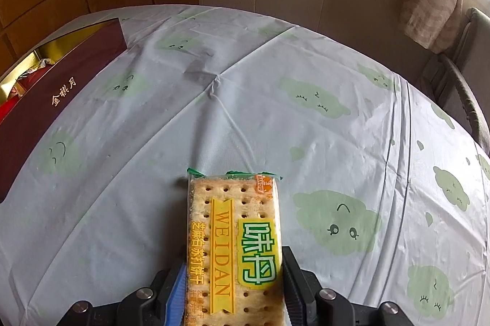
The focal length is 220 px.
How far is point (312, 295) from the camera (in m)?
0.077
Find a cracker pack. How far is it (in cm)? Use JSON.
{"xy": [235, 299], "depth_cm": 9.4}
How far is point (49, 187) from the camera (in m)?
0.139
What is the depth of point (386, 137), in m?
0.173
